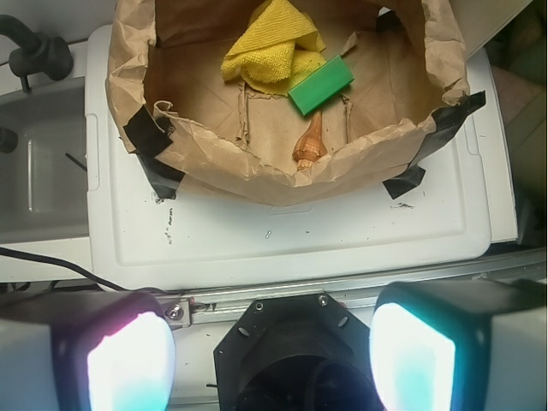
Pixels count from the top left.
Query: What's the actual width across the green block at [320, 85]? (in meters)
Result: Close to 0.030 m.
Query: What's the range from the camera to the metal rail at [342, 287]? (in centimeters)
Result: 27.5 cm from the camera.
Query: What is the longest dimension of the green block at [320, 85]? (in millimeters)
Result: It comes to about 62 mm.
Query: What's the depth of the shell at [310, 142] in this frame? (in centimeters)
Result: 26.5 cm.
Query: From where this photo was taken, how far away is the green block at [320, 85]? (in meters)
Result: 0.274 m.
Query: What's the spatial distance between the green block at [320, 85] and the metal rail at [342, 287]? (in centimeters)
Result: ~20.0 cm
